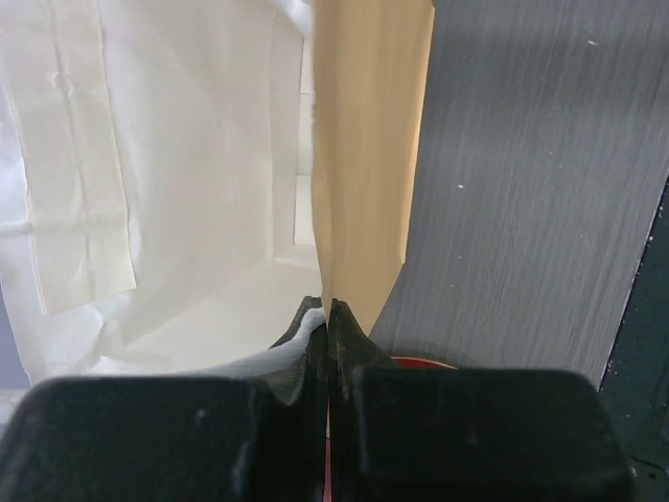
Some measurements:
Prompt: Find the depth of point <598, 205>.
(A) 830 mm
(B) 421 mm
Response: B

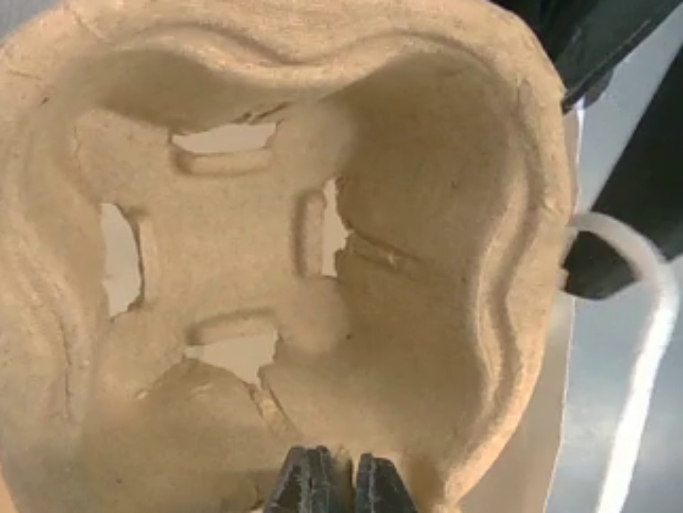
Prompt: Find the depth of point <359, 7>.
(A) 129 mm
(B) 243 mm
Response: A

